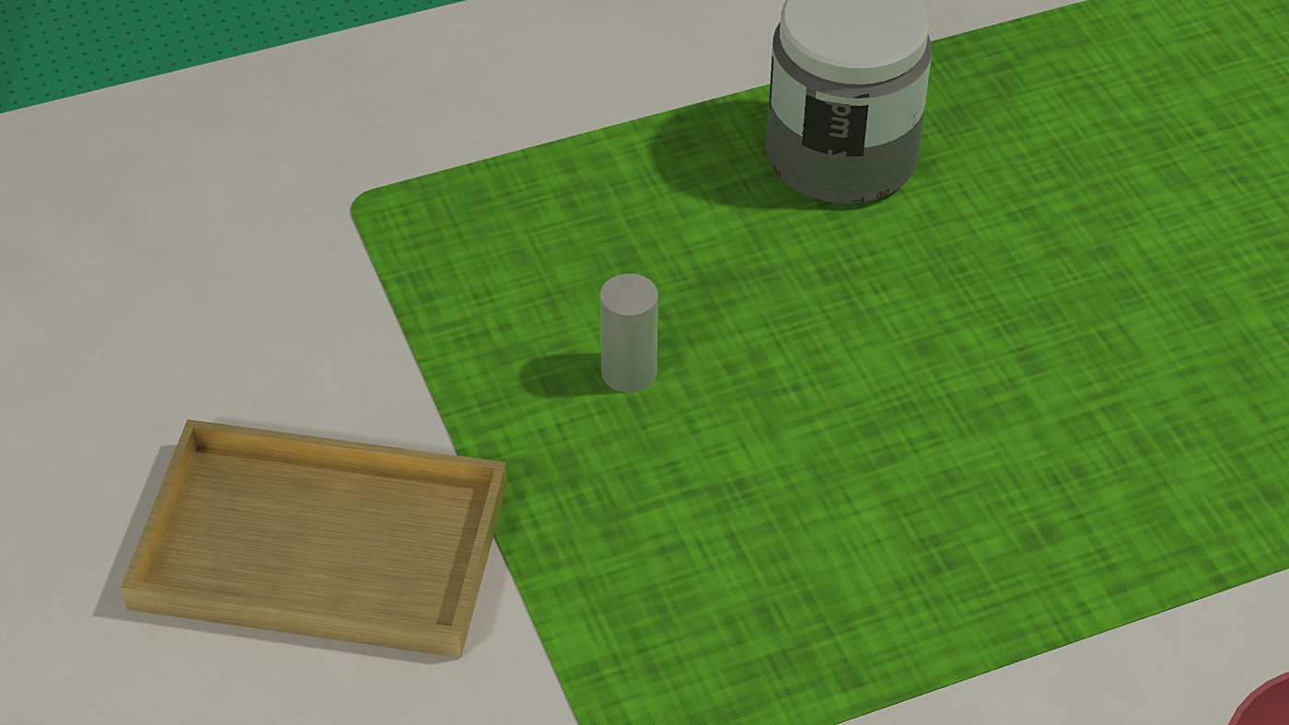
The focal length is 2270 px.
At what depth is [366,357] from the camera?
1.198 metres

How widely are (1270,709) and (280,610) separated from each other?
1.499 ft

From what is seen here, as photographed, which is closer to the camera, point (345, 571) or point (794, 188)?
point (345, 571)

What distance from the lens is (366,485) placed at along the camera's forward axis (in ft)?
3.723

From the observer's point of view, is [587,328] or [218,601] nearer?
[218,601]

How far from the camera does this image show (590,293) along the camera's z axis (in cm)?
122.8

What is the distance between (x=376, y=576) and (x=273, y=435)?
3.76 inches

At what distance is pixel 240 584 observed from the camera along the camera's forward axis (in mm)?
1093

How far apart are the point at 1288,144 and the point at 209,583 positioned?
2.173ft

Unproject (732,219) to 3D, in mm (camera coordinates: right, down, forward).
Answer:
(49, -80, 1267)

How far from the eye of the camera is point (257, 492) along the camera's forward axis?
1131 millimetres

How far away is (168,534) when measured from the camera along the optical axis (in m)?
1.114

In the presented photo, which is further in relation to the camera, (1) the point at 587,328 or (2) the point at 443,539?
(1) the point at 587,328

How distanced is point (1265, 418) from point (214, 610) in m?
0.540

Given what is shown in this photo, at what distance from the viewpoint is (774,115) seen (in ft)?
4.126

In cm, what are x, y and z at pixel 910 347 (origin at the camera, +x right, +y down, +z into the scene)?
(14.1, -0.8, 120.3)

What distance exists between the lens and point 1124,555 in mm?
1113
